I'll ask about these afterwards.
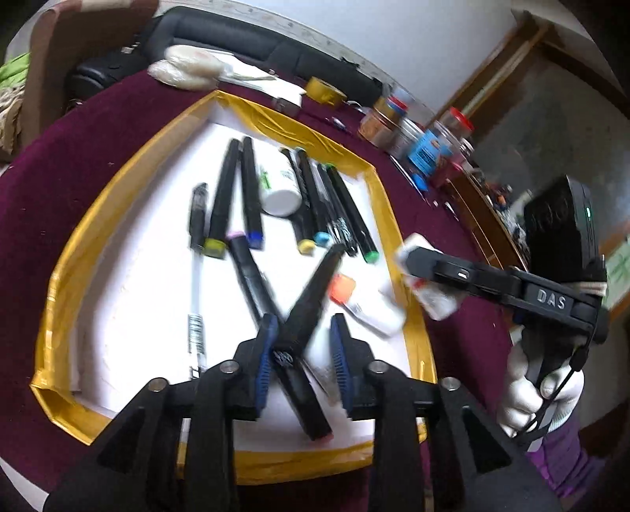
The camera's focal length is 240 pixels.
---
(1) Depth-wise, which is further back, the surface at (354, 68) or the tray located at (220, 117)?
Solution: the surface at (354, 68)
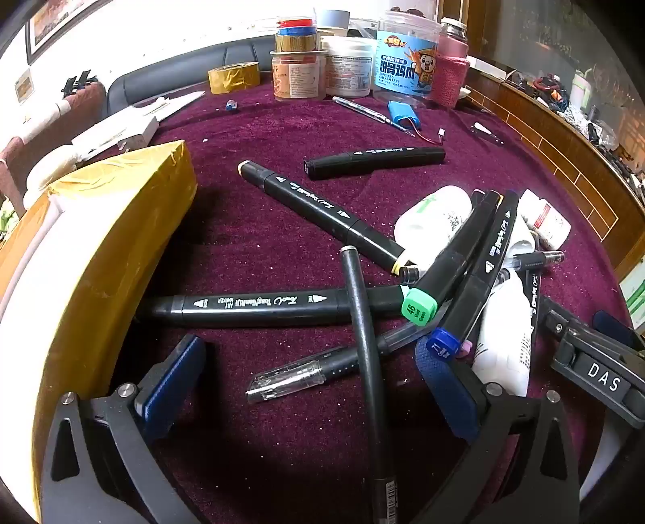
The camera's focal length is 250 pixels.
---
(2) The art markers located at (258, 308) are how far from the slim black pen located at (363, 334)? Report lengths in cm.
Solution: 4.6 centimetres
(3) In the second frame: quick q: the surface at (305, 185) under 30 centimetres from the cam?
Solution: yep
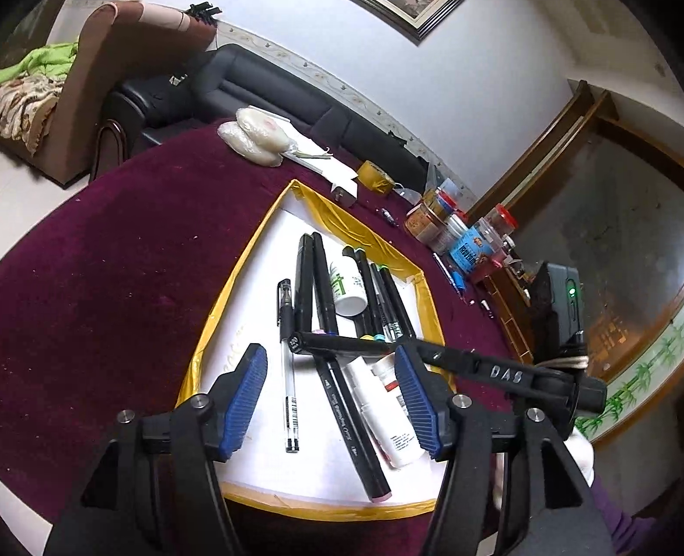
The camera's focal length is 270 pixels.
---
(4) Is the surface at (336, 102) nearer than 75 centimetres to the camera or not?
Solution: nope
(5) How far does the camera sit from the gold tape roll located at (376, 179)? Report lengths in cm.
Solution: 65.7 centimetres
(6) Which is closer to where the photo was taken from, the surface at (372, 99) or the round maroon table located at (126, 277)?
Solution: the round maroon table located at (126, 277)
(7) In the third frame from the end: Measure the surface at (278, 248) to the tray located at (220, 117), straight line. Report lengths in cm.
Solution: 18.2 centimetres
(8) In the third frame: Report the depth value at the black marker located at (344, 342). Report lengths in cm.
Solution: 19.8 centimetres
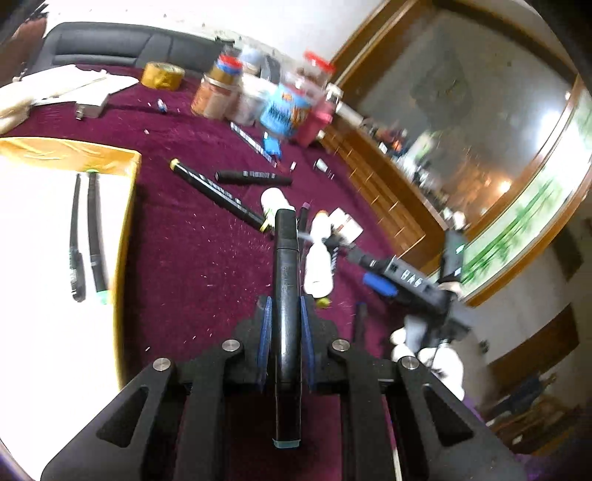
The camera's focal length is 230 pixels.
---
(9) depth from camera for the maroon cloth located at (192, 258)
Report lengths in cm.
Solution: 19.7 centimetres
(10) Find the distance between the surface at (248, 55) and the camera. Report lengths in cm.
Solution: 41.4 centimetres
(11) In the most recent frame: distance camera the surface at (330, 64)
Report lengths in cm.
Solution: 37.9 centimetres
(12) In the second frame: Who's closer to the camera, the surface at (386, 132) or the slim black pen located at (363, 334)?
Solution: the slim black pen located at (363, 334)
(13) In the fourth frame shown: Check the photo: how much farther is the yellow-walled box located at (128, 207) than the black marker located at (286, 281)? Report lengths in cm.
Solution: 2.6 centimetres
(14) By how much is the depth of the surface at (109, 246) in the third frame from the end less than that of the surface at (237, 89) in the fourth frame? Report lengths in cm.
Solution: 28.7 centimetres
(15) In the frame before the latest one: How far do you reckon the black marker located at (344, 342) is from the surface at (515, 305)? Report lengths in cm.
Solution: 127.5 centimetres
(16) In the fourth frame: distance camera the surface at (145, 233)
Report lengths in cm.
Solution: 18.2 centimetres
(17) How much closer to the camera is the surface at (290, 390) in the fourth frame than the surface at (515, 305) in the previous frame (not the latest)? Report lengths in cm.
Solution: 103.9 centimetres
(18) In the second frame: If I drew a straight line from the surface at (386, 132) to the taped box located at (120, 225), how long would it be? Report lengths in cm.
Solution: 26.4 centimetres
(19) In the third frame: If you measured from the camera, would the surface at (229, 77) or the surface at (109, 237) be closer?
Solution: the surface at (109, 237)
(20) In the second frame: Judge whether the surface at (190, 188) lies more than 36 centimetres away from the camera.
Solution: nope
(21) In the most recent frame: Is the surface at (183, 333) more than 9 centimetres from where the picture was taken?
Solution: yep
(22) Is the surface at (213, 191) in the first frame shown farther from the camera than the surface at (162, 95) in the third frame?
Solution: nope
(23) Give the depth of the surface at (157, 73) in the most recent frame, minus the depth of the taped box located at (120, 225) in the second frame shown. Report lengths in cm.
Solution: 25.8 centimetres
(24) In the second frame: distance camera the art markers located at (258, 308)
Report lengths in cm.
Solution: 10.5 centimetres
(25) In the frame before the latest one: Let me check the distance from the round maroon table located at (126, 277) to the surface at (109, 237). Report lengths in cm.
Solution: 3.9 centimetres
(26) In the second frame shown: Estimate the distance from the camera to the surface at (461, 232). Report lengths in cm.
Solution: 10.2 centimetres
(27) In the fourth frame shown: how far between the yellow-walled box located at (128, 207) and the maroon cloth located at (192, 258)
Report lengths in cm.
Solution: 7.6 centimetres
